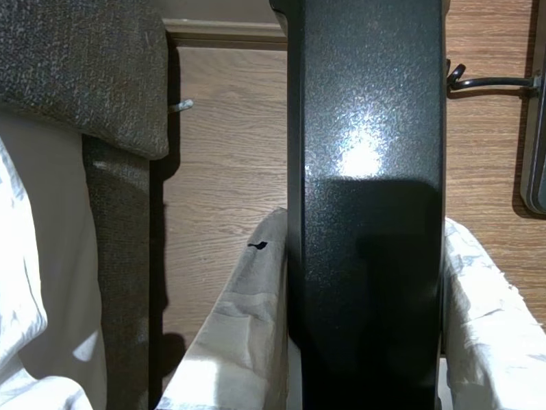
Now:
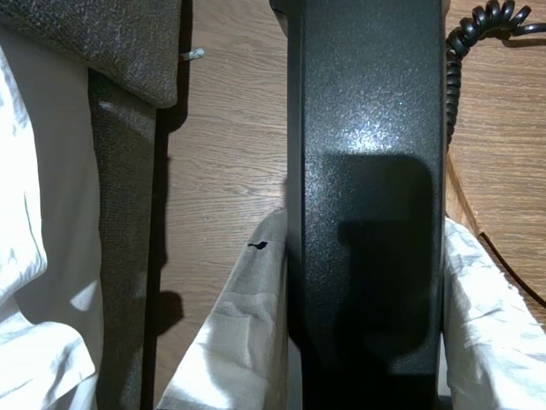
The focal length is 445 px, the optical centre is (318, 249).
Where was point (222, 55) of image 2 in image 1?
[210, 104]
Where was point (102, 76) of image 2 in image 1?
[95, 139]
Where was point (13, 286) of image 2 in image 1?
[16, 346]
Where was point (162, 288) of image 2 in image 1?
[165, 330]
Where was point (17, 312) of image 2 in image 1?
[21, 370]
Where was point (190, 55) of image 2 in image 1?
[179, 106]
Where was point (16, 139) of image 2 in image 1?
[15, 211]
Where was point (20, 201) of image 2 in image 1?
[20, 267]
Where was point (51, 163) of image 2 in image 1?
[49, 225]
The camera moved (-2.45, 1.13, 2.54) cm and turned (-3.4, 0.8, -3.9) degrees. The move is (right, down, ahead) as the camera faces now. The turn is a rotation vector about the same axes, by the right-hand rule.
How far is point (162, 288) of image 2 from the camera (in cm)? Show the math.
Match in image 1: (165, 330)
Lens distortion: small
Without the rotation = (165, 330) rotated by (3.4, -0.8, 3.9) degrees = (155, 293)
Shift in x = 155 - 162 = -7 px, too small to triangulate
Depth by eye ≈ 85.8 cm
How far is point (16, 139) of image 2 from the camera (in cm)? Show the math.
Match in image 1: (15, 211)
Lens distortion: small
Without the rotation = (15, 211) rotated by (3.4, -0.8, 3.9) degrees = (8, 163)
Shift in y = 163 - 139 = 24 px
Pixels from centre = 163 - 249 = -86 px
Depth = (focal length · move down - pixels from centre · move ahead) / shift = (445 · 1.13 - (-86) · 2.54) / 24 = (502.85 - (-218.44)) / 24 = 721.29 / 24 = 30.1 cm
